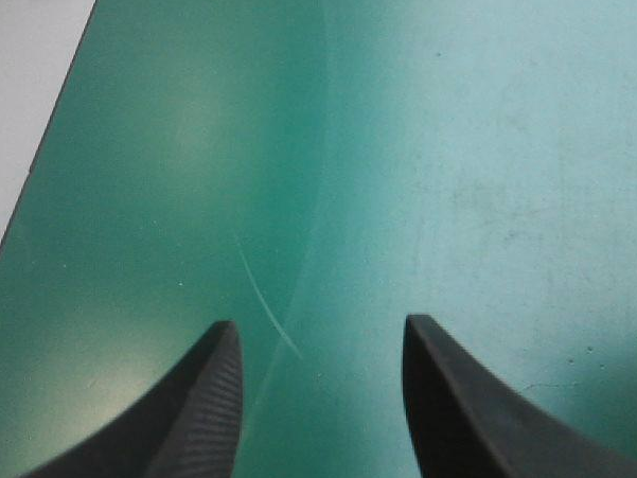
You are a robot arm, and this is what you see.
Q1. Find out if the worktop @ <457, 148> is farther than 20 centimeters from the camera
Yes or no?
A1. yes

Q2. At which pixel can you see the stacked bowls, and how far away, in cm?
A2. I'd need a view that shows the stacked bowls, and this one doesn't.

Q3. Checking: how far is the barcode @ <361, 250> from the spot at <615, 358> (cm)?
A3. I can't spot any barcode.

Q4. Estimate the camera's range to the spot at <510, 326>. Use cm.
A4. roughly 31.9 centimeters

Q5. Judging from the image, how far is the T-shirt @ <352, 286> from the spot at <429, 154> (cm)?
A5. No T-shirt in view, so I can't say.

